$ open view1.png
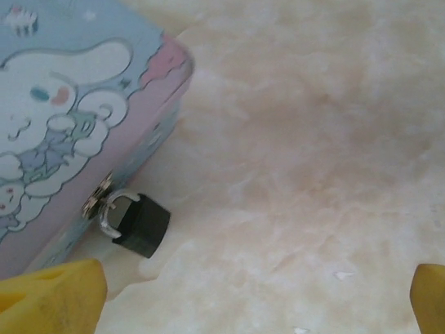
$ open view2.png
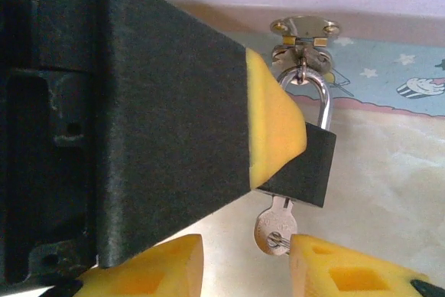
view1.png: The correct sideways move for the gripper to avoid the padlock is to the right.
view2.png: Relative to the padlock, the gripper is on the left.
